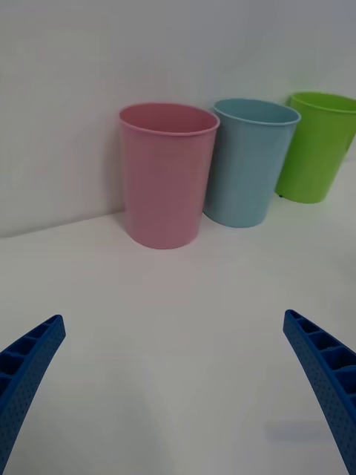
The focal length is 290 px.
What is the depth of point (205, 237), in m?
0.594
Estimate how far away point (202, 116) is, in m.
0.513
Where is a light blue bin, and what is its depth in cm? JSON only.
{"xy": [250, 151], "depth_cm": 51.7}
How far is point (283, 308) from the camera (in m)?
0.459
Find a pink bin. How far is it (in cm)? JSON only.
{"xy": [167, 160], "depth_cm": 43.9}
